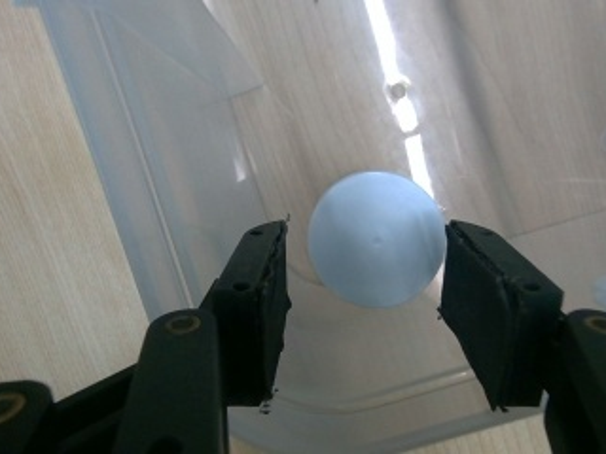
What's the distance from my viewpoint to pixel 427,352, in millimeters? about 178 mm
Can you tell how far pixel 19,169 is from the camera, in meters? about 0.184 m
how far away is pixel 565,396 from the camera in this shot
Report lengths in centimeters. about 6.3 cm
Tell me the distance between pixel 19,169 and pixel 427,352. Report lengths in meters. about 0.193 m
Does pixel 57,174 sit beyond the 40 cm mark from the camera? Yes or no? no
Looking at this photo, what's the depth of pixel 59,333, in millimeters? about 191 mm
